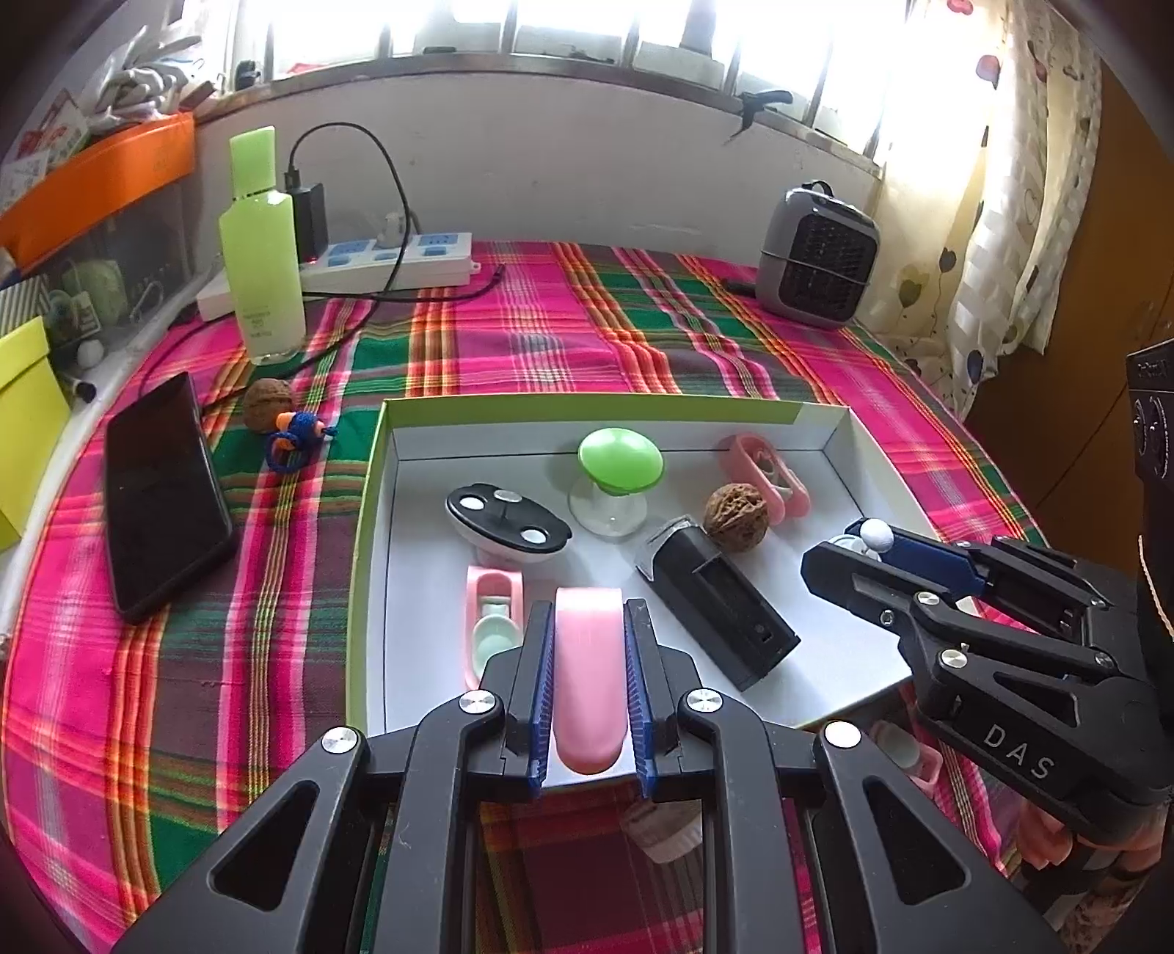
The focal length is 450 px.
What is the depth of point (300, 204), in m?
0.248
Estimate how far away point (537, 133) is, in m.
0.386
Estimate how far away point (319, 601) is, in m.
0.146
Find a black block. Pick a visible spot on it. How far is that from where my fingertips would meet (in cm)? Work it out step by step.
Where the fingertips would meet: at (586, 616), depth ≈ 13.1 cm
Black block: at (716, 602), depth ≈ 14.7 cm
Ahead = object depth - fingertip depth = 14.7 - 13.1 = 1.6 cm
Right of the fingertips ≈ 4.4 cm
Down from the fingertips ≈ 0.1 cm
Distance = sqrt(ahead^2 + right^2 + down^2) = sqrt(1.6^2 + 4.4^2 + 0.1^2) = 4.7 cm
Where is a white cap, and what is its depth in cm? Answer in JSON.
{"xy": [661, 830], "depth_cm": 9.6}
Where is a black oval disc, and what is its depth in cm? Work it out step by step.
Location: (507, 514)
Edge pixels: (444, 503), (567, 543)
Size in the image = sqrt((567 - 444)^2 + (543 - 503)^2) = 129 px
Real size ≈ 4.6 cm
Distance = focal length * real size / size in the image = 450 * 4.6 / 129 = 16.0 cm
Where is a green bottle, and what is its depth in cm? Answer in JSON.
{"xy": [261, 250], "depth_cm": 18.1}
